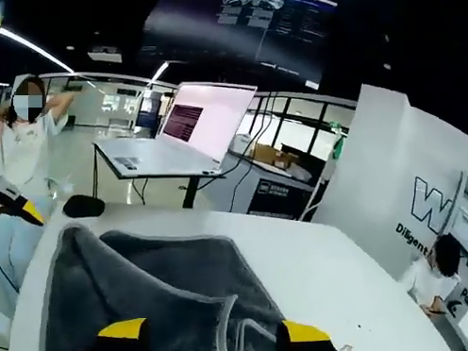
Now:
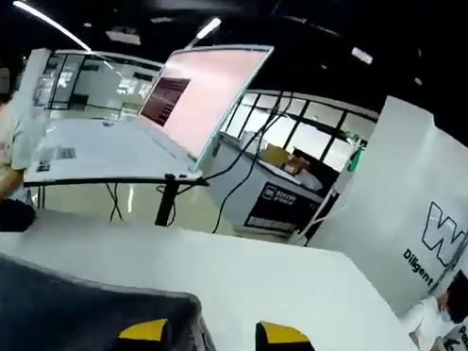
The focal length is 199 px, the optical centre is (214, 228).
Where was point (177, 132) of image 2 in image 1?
[200, 145]
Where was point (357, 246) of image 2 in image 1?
[352, 227]
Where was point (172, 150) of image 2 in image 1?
[199, 157]
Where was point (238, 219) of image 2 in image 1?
hidden
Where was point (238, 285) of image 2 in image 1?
[254, 240]
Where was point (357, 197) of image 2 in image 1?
[346, 182]
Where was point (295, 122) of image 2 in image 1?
[280, 119]
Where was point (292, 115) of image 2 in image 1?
[276, 113]
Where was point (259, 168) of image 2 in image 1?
[254, 167]
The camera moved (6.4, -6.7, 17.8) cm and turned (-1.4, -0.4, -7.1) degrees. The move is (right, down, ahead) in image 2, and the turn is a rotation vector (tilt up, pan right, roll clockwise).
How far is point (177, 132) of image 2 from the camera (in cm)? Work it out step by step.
Same point in image 1: (200, 145)
Lens distortion: too large to triangulate
Depth ≈ 34.9 cm
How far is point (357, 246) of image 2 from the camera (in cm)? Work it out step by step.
Same point in image 1: (352, 227)
Lens distortion: too large to triangulate
Depth ≈ 205.2 cm
